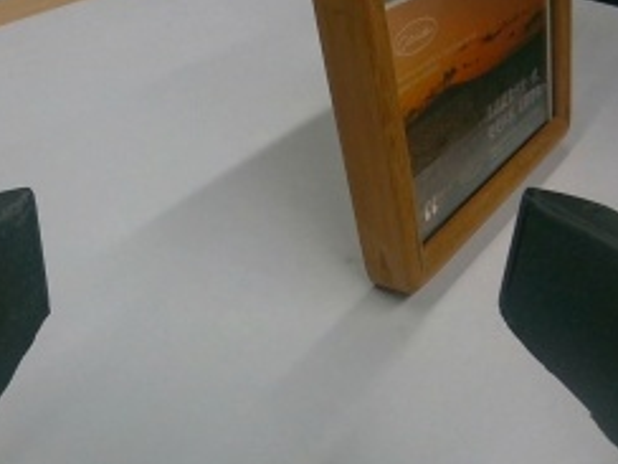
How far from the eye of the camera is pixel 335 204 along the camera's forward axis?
0.26 metres

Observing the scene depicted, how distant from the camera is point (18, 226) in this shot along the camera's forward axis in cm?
7.8

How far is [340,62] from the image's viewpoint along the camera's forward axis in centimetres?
18.3

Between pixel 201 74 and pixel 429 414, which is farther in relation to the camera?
pixel 201 74

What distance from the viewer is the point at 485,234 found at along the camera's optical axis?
0.26 m

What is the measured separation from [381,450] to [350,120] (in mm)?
109

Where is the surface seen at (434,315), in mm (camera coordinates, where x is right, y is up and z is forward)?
(48, -33, 222)

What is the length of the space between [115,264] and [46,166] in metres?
0.08

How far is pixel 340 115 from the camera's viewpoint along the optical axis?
0.19 meters

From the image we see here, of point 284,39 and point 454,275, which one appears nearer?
point 454,275

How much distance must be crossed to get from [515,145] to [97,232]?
0.20m

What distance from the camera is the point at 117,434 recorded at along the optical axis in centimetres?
16.5

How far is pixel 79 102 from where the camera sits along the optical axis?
30.1cm

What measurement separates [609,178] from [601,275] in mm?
257

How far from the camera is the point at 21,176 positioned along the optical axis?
247 mm

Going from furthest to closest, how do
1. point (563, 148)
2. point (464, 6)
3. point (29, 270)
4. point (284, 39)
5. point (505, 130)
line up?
1. point (284, 39)
2. point (563, 148)
3. point (505, 130)
4. point (464, 6)
5. point (29, 270)

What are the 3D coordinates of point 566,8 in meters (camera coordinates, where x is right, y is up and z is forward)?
(0.127, 0.112, 0.295)

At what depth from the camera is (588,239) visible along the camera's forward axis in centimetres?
8.4

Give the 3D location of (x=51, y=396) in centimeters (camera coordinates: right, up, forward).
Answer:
(-8.5, -5.4, 17.1)

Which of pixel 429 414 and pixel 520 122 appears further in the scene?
pixel 520 122

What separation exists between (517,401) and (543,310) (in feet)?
0.40

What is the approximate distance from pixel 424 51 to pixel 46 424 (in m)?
0.18

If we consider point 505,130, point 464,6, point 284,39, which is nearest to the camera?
point 464,6
